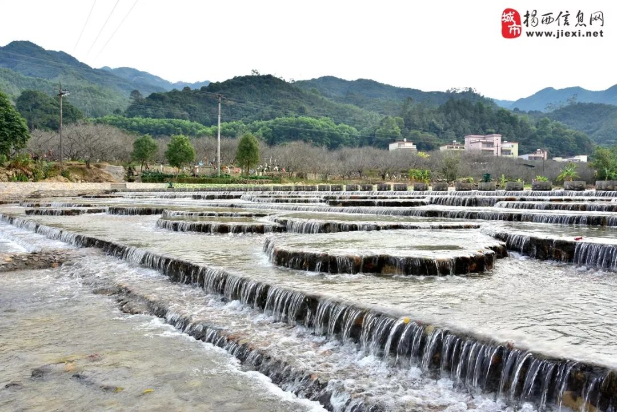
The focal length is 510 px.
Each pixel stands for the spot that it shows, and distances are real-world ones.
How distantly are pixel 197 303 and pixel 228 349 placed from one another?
1.86m

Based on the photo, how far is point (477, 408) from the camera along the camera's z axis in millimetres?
4195

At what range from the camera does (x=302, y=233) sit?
45.5ft

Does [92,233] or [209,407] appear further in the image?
[92,233]

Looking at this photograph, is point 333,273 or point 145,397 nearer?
point 145,397

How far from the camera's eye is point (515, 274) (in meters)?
8.22

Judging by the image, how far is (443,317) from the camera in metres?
5.24

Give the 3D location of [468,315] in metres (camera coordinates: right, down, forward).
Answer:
(1.70, 1.16, 5.40)

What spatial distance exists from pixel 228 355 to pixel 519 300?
356cm

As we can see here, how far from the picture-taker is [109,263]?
10906 millimetres

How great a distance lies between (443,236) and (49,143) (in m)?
69.6

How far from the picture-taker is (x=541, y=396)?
13.3 feet

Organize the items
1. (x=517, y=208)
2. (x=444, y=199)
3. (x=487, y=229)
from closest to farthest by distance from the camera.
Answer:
1. (x=487, y=229)
2. (x=517, y=208)
3. (x=444, y=199)

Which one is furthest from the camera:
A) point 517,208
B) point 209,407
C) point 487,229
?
point 517,208

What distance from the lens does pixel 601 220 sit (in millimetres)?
13445

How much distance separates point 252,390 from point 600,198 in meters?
24.0

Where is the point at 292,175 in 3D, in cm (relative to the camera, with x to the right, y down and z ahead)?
(-241, -469, 7806)

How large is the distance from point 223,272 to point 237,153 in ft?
190

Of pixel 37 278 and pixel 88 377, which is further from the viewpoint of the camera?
pixel 37 278

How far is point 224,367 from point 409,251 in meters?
4.29

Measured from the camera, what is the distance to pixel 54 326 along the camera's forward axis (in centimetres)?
675

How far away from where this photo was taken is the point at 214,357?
572cm

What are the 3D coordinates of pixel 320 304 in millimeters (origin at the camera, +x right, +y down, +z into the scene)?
(148, 1184, 6145)
